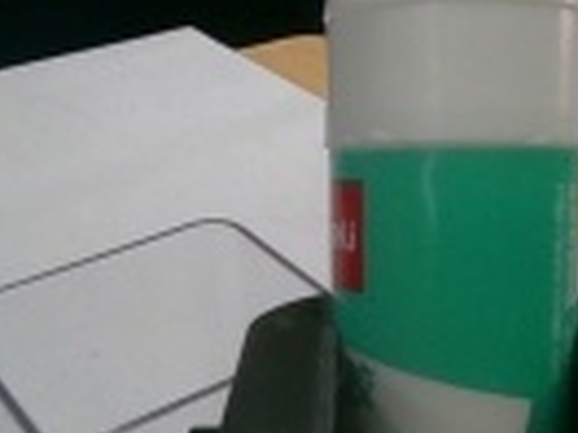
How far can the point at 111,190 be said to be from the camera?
0.431 metres

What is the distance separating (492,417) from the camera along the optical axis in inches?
3.38

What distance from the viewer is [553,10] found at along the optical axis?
0.287 ft

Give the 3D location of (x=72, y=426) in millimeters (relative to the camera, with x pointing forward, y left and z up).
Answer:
(202, 46, -45)

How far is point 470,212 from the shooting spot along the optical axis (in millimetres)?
86

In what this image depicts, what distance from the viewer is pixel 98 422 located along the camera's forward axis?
20.5 cm

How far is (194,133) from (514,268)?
40.2 cm

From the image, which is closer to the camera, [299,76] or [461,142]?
[461,142]

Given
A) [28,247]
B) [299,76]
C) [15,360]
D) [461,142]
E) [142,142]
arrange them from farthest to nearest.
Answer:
[299,76], [142,142], [28,247], [15,360], [461,142]

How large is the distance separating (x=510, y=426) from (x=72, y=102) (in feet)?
1.487

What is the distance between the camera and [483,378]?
0.086m

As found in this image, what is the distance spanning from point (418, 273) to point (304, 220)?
321 millimetres

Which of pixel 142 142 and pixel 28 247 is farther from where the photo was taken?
pixel 142 142

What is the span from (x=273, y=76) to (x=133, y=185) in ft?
0.454

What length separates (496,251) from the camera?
86 mm

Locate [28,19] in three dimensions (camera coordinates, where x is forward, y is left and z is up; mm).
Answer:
(895, 230, 173)

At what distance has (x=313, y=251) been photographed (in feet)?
1.269

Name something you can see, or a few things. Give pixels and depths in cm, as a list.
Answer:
- green-and-white glue stick (457, 343): 8.6 cm
